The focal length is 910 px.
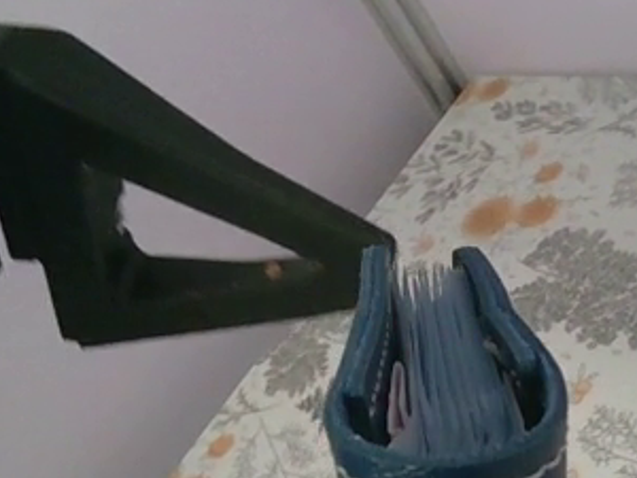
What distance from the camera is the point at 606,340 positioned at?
1.688ft

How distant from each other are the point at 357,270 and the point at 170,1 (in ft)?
1.764

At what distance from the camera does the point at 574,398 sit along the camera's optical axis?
0.501 meters

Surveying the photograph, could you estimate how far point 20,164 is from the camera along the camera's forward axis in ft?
0.587

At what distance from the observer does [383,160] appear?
0.807 m

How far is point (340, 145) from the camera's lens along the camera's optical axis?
777mm

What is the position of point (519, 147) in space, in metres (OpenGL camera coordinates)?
(0.155, 0.070, -0.694)

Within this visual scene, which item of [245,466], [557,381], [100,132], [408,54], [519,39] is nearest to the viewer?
[557,381]

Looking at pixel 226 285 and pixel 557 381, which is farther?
pixel 226 285

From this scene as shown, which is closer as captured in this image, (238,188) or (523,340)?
(523,340)

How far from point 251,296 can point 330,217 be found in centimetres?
2.6

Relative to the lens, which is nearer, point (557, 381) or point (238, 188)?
point (557, 381)

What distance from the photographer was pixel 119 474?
2.263 feet

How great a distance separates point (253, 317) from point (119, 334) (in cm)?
3.1

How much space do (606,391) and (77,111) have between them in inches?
15.53

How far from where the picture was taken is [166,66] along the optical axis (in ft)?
2.230

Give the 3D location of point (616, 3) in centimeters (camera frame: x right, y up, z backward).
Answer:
(21.1, 16.7, -63.5)

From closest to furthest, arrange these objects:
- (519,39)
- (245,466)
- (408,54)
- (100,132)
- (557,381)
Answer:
(557,381), (100,132), (245,466), (519,39), (408,54)

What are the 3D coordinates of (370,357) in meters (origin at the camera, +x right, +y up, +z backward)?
(0.005, -0.011, -0.084)

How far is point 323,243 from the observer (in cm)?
17.5

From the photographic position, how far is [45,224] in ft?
0.613

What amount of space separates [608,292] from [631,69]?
0.218 metres

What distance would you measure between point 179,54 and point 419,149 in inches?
8.27
